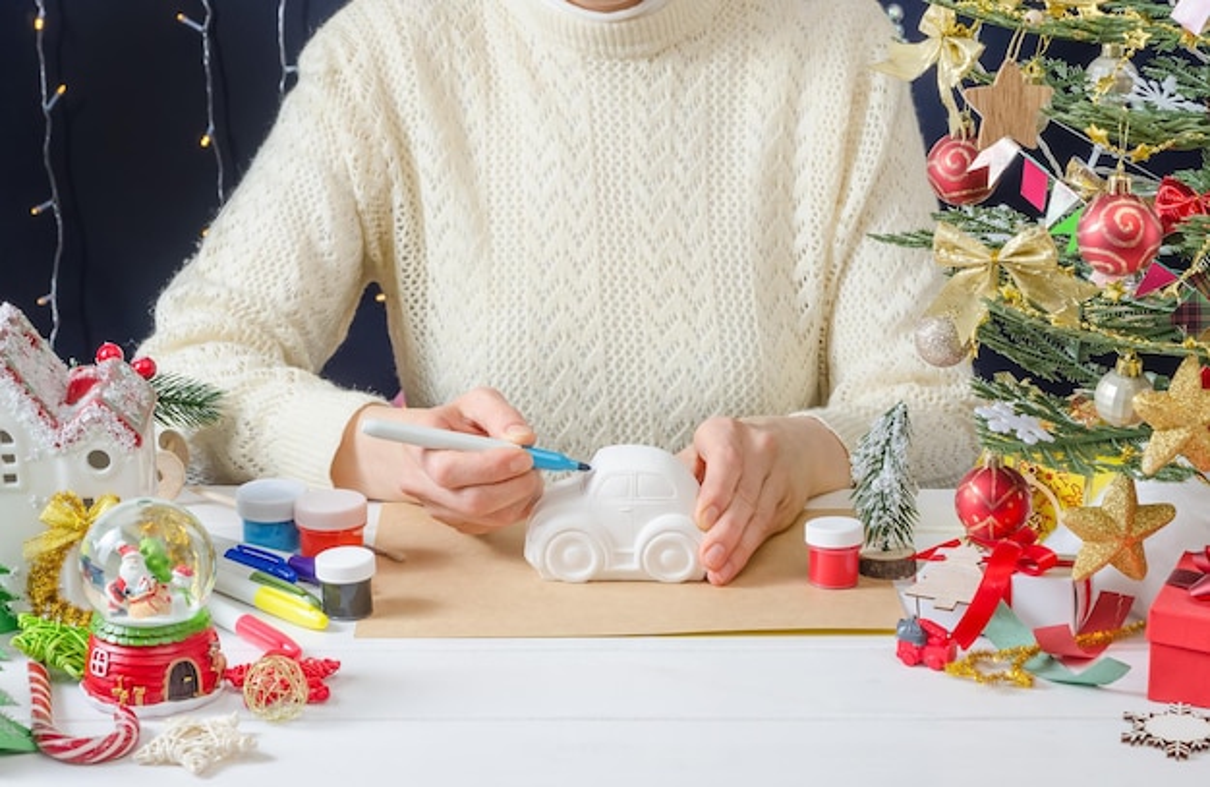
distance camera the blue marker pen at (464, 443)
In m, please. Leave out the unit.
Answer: 1.540
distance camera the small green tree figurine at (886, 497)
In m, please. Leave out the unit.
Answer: 1.504
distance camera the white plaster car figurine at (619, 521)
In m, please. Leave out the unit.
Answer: 1.491
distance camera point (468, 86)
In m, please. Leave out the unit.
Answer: 1.929
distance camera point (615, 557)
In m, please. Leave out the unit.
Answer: 1.489
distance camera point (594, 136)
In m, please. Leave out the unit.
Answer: 1.911
